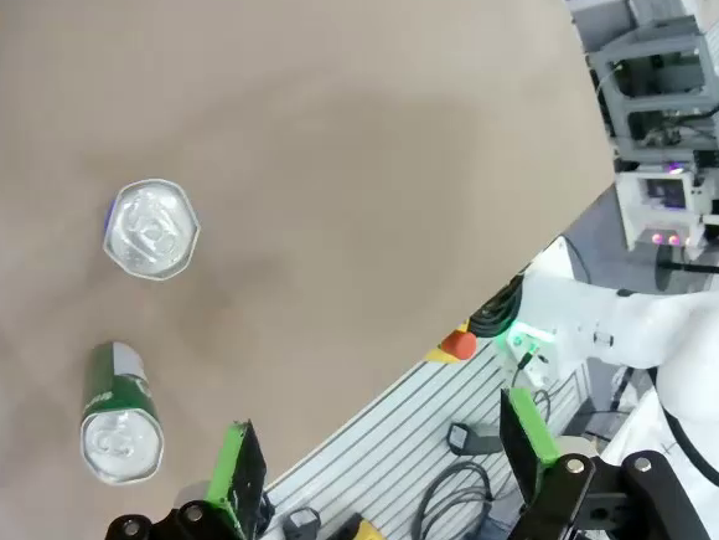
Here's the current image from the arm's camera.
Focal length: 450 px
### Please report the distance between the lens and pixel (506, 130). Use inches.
22.5 inches.

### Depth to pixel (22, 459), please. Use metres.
0.273 metres.

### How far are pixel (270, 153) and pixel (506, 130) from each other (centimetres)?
34.5 centimetres.

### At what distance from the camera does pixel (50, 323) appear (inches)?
11.3 inches.

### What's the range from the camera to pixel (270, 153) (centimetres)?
38.4 centimetres.

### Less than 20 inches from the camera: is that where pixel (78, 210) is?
Yep.

